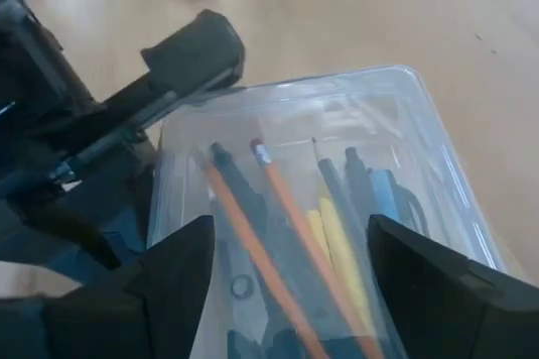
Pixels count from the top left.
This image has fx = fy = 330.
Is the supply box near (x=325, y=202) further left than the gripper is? no
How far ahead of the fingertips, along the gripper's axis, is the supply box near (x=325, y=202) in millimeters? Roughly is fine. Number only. 45
